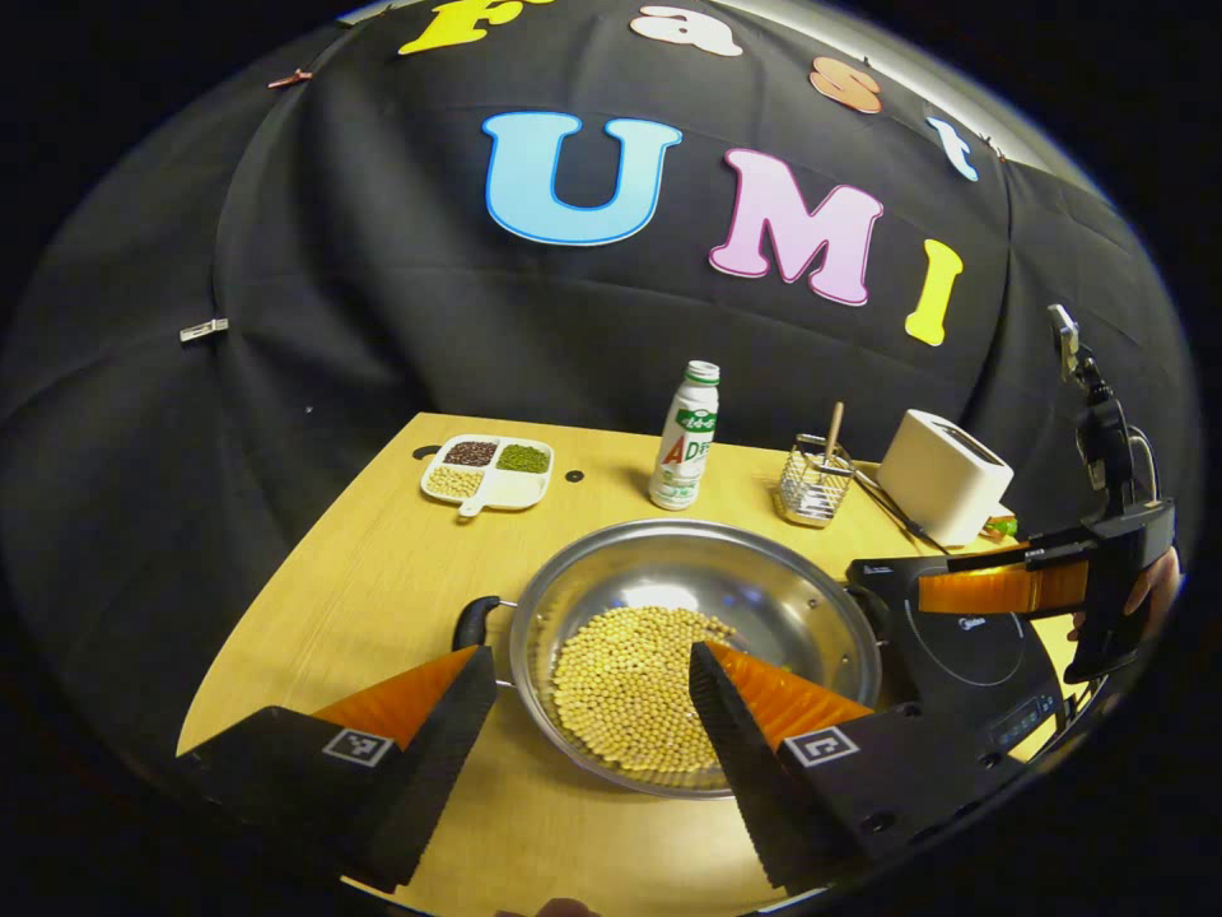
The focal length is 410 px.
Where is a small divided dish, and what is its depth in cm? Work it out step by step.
Location: (512, 488)
Endpoints: (421, 475), (550, 475)
Apparent size = 550 - 421 = 129 px
True size ~ 16.7 cm
Depth = focal length * true size / apparent size = 410 * 16.7 / 129 = 53.1 cm
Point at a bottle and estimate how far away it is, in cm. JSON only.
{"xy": [693, 412], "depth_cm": 45.2}
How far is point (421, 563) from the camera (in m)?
0.377
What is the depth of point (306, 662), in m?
0.241
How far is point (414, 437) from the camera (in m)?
0.609
